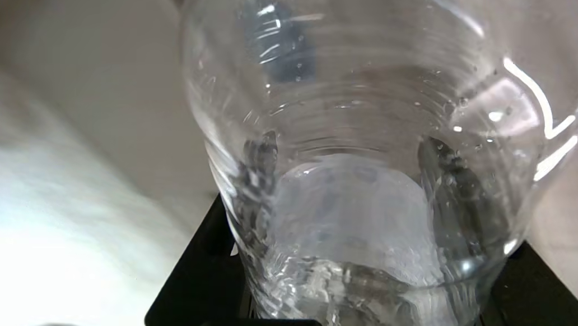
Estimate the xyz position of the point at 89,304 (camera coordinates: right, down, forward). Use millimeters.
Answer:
(-448, 320, 856)

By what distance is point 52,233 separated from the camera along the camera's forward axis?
0.82m

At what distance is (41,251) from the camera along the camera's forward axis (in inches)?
31.64

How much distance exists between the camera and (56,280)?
2.699 feet

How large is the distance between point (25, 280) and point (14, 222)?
122 millimetres

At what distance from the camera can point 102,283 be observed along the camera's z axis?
0.88m

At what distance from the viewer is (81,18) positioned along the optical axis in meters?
0.48

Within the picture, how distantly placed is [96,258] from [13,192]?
21.9 cm

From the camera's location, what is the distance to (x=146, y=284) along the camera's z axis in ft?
2.98

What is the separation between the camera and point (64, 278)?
0.83 metres

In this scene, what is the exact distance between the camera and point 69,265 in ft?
2.75

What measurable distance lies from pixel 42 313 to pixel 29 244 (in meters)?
0.15

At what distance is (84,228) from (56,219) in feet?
0.20

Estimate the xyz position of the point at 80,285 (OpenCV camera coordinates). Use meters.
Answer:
(-0.466, 0.275, 0.851)
